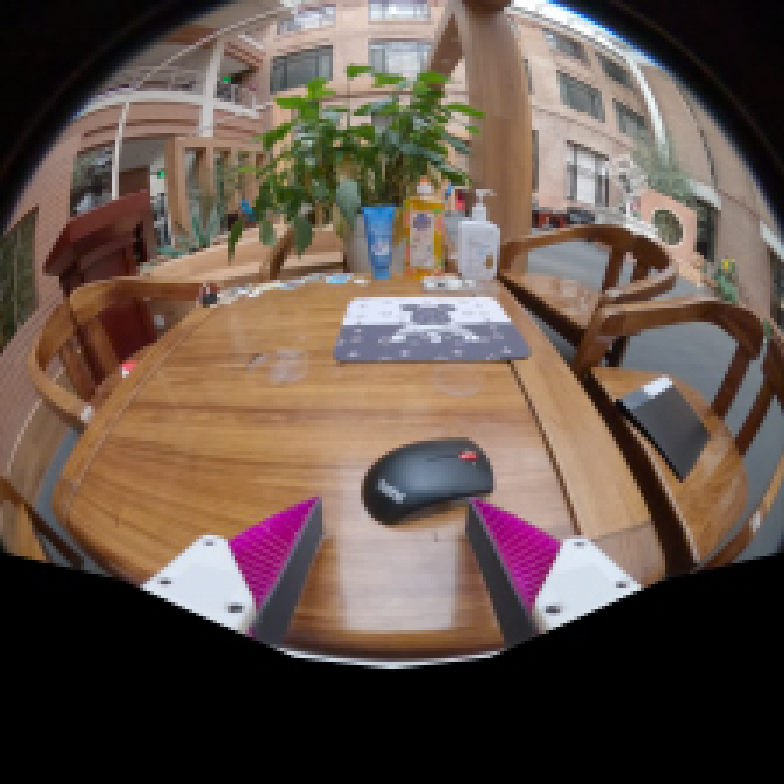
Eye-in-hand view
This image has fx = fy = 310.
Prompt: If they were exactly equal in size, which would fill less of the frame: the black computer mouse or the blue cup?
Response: the blue cup

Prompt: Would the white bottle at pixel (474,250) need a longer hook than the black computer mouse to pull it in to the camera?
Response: yes

